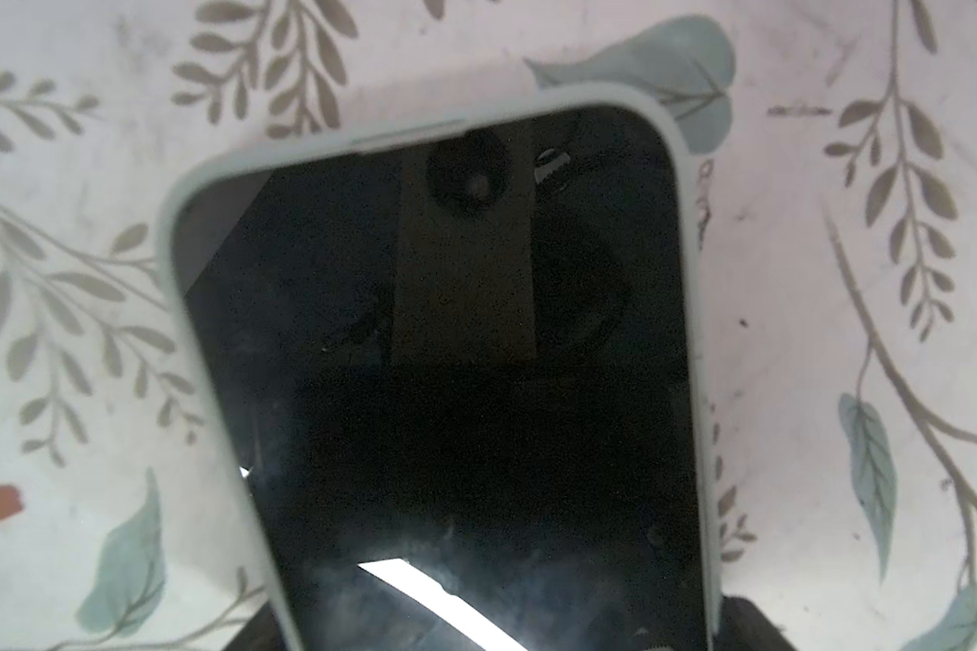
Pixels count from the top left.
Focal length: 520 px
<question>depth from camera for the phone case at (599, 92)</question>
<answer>0.075 metres</answer>
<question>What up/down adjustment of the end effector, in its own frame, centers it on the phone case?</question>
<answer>up by 0.083 metres</answer>
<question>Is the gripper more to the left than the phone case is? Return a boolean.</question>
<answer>true</answer>
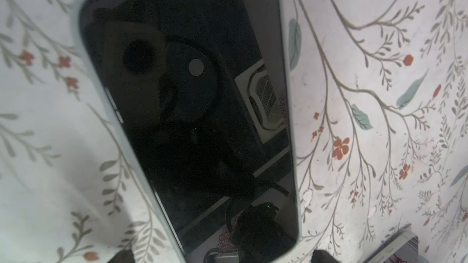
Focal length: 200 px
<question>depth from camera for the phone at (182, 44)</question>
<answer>0.078 metres</answer>
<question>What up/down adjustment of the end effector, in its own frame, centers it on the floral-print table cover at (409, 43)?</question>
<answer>up by 0.084 metres</answer>
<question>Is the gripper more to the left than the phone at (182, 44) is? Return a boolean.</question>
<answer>false</answer>
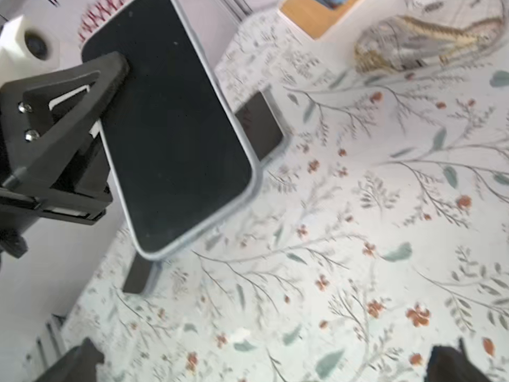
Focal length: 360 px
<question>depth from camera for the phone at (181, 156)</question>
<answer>0.169 metres</answer>
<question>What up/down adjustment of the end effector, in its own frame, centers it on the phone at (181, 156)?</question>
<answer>up by 0.016 metres</answer>
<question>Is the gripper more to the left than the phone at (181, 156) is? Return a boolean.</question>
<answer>false</answer>
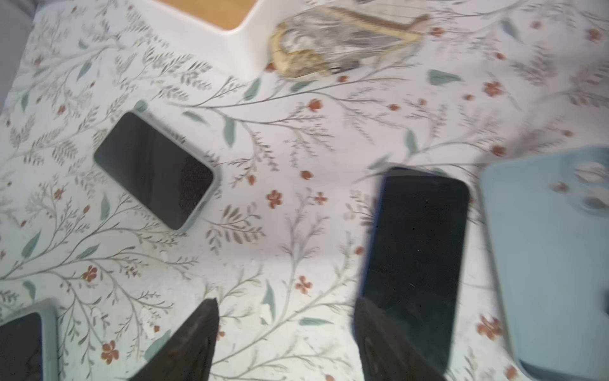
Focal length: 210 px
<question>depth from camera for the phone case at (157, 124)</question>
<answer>0.255 metres</answer>
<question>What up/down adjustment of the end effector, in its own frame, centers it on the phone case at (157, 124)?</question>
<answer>up by 0.036 metres</answer>
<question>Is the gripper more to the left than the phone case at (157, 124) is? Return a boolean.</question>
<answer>false</answer>
